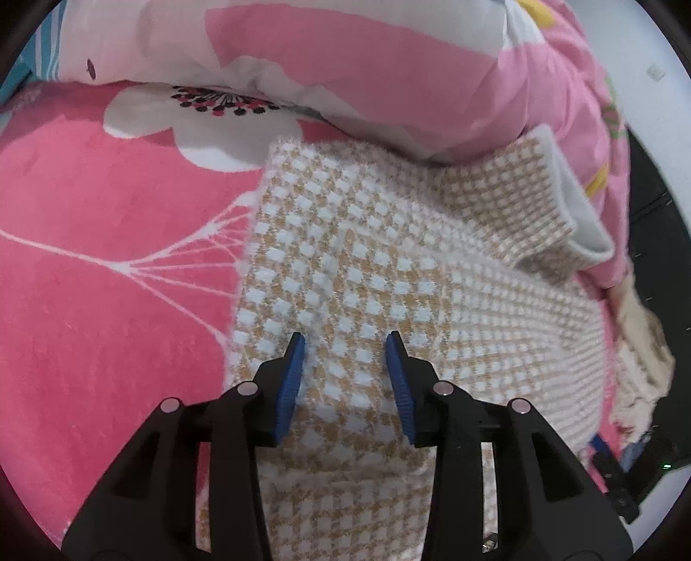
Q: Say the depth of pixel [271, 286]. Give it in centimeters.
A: Close to 11.9 cm.
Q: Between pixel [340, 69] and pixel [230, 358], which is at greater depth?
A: Pixel [340, 69].
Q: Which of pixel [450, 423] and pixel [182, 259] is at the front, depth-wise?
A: Should be pixel [450, 423].
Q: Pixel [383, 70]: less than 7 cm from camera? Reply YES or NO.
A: NO
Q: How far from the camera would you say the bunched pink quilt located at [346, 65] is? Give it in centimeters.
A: 12.5 cm, roughly.
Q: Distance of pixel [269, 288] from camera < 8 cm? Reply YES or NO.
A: NO
